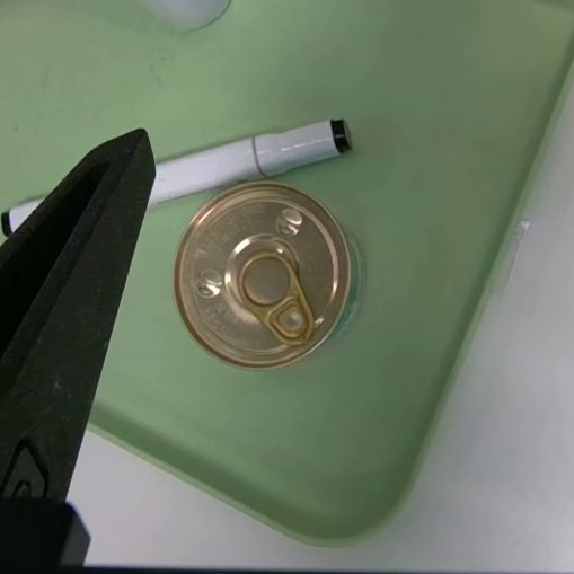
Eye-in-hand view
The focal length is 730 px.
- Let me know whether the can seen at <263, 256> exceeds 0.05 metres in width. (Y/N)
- Y.
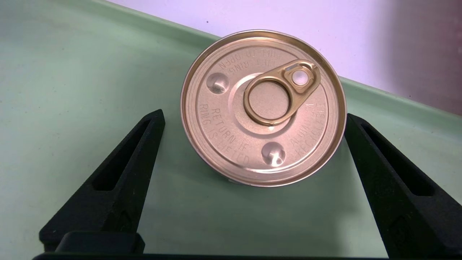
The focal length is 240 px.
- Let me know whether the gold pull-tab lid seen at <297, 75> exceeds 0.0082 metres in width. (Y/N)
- Y.
